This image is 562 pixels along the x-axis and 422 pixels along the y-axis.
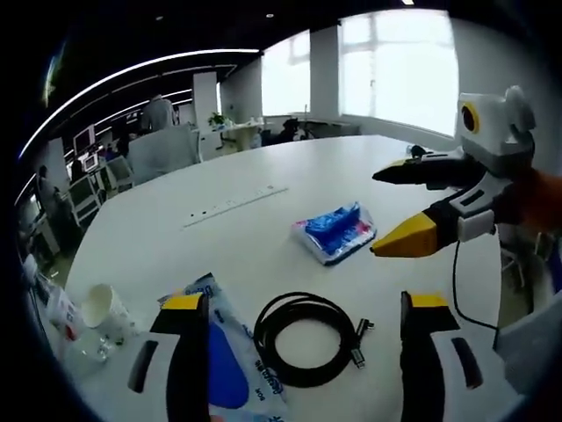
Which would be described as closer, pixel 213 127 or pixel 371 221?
pixel 371 221

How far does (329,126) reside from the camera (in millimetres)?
2330

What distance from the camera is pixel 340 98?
2.335 metres

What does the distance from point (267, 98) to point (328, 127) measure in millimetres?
2289

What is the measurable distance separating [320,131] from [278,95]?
5.701ft

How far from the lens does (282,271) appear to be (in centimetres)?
26.4

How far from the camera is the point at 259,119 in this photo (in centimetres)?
318.4

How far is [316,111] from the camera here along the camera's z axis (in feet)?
9.064

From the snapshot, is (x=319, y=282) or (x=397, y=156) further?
(x=397, y=156)

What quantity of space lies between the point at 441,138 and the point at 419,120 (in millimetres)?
359

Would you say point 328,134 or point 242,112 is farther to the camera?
point 242,112

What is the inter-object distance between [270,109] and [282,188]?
4033 millimetres

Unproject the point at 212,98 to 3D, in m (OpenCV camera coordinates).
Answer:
(-2.514, -3.486, 4.252)

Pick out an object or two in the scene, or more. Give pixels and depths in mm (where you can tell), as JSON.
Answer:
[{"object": "white table", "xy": [263, 167], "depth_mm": 679}, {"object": "coiled black cable", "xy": [303, 338]}, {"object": "white paper cup", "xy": [97, 305]}, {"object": "blue-and-pink plastic packet", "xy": [335, 232], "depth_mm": 310}]

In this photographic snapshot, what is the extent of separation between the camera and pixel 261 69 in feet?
11.106

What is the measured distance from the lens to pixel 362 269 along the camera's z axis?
26.1 cm

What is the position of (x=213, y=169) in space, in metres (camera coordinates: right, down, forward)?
(-0.355, -0.198, 0.710)

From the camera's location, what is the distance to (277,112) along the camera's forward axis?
359.8cm
